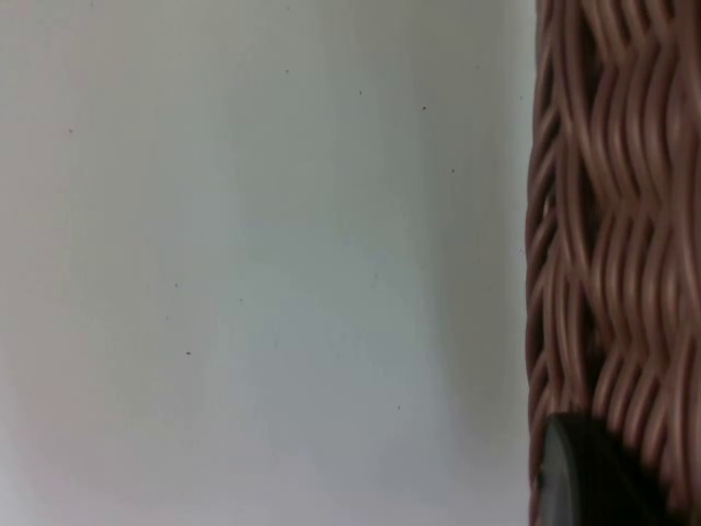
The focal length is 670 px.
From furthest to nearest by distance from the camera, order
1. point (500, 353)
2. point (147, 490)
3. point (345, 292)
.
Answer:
1. point (500, 353)
2. point (345, 292)
3. point (147, 490)

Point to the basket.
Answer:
(608, 219)

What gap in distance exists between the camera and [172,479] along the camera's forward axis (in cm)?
25.6

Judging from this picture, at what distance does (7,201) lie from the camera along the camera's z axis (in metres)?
0.23

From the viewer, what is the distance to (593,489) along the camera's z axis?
112mm

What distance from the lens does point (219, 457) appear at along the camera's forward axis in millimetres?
263

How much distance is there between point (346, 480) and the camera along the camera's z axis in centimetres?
28.8

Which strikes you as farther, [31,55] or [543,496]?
[31,55]

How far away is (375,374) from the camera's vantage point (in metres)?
0.29

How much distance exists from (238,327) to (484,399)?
12.5 cm

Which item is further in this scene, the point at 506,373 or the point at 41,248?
the point at 506,373

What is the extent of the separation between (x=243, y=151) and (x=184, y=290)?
58 mm

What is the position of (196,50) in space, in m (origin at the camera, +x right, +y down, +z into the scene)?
(-0.058, -0.082, 0.248)

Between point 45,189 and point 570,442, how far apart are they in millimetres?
189

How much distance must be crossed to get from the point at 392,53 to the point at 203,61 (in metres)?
0.08

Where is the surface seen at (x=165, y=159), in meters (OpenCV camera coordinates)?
(-0.069, -0.042, 0.246)

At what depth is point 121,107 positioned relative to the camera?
238 mm

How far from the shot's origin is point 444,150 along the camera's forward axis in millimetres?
296
